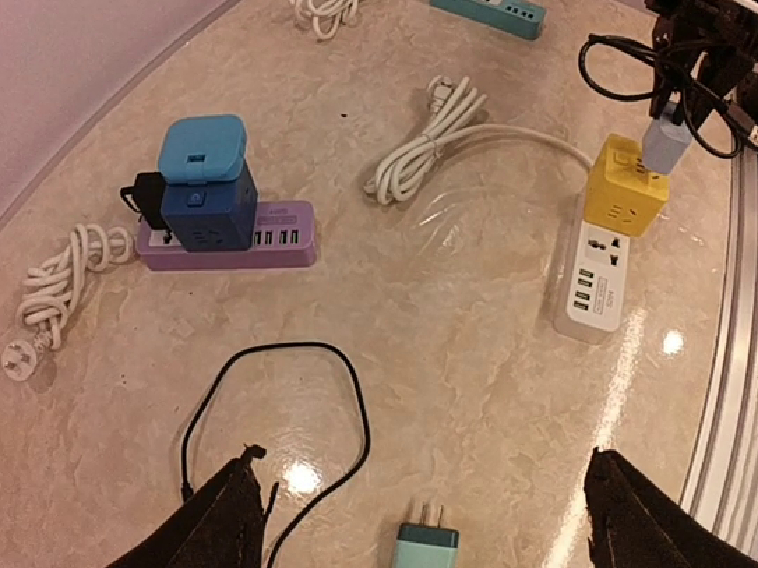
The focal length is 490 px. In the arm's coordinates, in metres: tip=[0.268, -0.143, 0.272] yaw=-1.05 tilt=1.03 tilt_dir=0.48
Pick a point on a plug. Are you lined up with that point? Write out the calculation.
Plug: at (426, 547)
Where the gripper would land if it went straight down: (398, 508)
Error right in the image ~ 0.017 m
Error up in the image ~ -0.028 m
Image right, in the arm's axes = (cos(yaw), sin(yaw)) = (cos(-1.05), sin(-1.05)) = (0.498, -0.867)
Image up, in the arm's axes = (-sin(yaw), cos(yaw)) = (0.867, 0.498)
Move = error right * image right + error up * image up = 0.017 * (0.498, -0.867) + (-0.028) * (0.867, 0.498) = (-0.016, -0.029) m
New position = tip + move = (0.268, -0.143) + (-0.016, -0.029) = (0.252, -0.172) m
Length of the move = sqrt((-0.016)**2 + (-0.029)**2) = 0.033 m
Lined up (within 0.02 m)? 0.033 >= 0.02, so no
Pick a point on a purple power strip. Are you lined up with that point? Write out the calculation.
Purple power strip: at (284, 243)
Where the gripper would land if it went straight down: (398, 508)
Error right in the image ~ -0.095 m
Error up in the image ~ 0.201 m
Image right, in the arm's axes = (cos(yaw), sin(yaw)) = (cos(-1.05), sin(-1.05)) = (0.498, -0.867)
Image up, in the arm's axes = (-sin(yaw), cos(yaw)) = (0.867, 0.498)
Move = error right * image right + error up * image up = -0.095 * (0.498, -0.867) + 0.201 * (0.867, 0.498) = (0.127, 0.182) m
New position = tip + move = (0.268, -0.143) + (0.127, 0.182) = (0.395, 0.039) m
Length of the move = sqrt(0.127**2 + 0.182**2) = 0.222 m
Lined up (within 0.02 m)? 0.222 >= 0.02, so no
